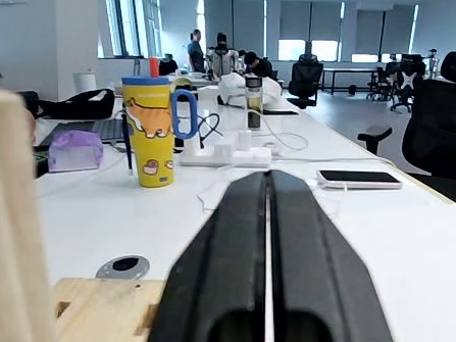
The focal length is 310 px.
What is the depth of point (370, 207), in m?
0.532
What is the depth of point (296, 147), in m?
0.906
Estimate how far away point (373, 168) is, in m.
0.712
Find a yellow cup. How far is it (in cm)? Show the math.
Position in the image: (148, 97)
Edge pixels: (158, 78), (165, 185)
Size in pixels = √((165 - 158)² + (185 - 78)²) = 107 px
True size ≈ 20.5 cm
Distance from the camera = focal length × true size / size in pixels = 310 × 20.5 / 107 = 59.4 cm
